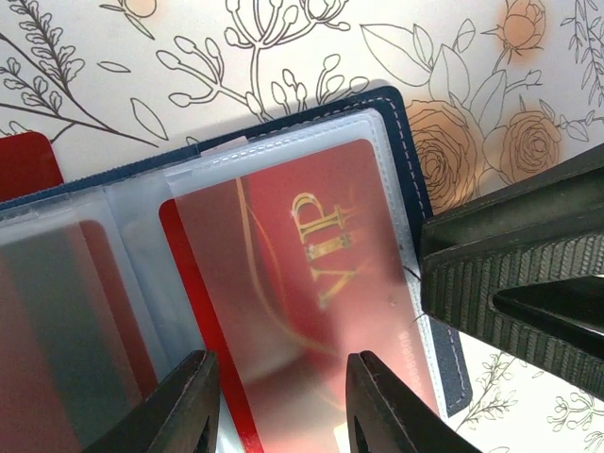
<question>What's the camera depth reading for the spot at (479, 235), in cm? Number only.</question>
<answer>11.1</answer>
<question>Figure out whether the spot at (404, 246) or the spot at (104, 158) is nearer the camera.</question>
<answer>spot at (104, 158)</answer>
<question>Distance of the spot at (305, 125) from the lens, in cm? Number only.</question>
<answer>10.5</answer>
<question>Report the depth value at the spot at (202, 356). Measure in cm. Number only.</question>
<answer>8.8</answer>
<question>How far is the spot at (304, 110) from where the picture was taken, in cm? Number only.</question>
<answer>10.5</answer>
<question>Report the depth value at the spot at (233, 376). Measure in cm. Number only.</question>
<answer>9.8</answer>
